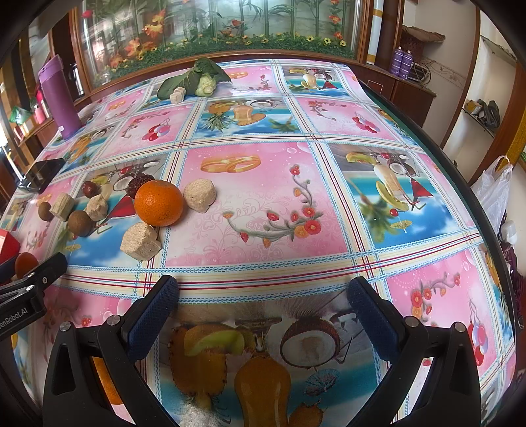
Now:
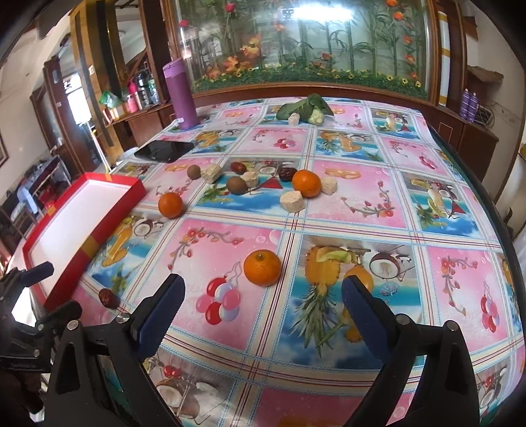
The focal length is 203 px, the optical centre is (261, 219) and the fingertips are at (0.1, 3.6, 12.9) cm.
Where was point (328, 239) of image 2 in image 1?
[200, 310]
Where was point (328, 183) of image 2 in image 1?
[196, 194]
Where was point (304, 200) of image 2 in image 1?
[160, 234]
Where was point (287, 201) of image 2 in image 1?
[128, 248]
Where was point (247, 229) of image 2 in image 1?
[94, 300]
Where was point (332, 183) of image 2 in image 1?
[204, 191]
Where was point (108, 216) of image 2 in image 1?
out of view
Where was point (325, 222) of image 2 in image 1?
[194, 274]
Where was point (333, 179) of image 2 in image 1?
[208, 182]
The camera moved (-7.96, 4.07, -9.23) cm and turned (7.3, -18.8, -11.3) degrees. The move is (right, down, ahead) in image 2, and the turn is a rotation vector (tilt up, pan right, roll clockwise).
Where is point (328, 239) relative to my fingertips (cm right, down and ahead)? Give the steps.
In image 1: (200, 310)
Lens distortion: large, but it mostly cancels out here
Corrected for the turn = (200, 310) rotated by (-7.3, 18.8, 11.3) degrees = (247, 329)
Parallax in y = 329 - 239 = 90 px
Pixels from centre = 329 - 219 = 110 px
Depth = (focal length * move down - pixels from centre * move ahead) / parallax = (203 * 4.07 - 110 * (-9.23)) / 90 = (826.21 - (-1015.3)) / 90 = 1841.51 / 90 = 20.5 cm
Right of the camera ≈ 7.1 cm
Down from the camera ≈ 2.2 cm
Offset = (right, down, depth) - fingertips = (7.1, 2.2, 20.5) - (0.1, 3.6, 12.9) = (7.0, -1.4, 7.6) cm
Between the fingers? no
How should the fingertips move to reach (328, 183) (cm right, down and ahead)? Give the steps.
In image 1: (196, 194)
Lens distortion: too large to triangulate
Depth ≈ 24.0 cm
Right of the camera ≈ 8.4 cm
Down from the camera ≈ -4.5 cm
Offset = (right, down, depth) - fingertips = (8.4, -4.5, 24.0) - (0.1, 3.6, 12.9) = (8.3, -8.1, 11.1) cm
Between the fingers? no
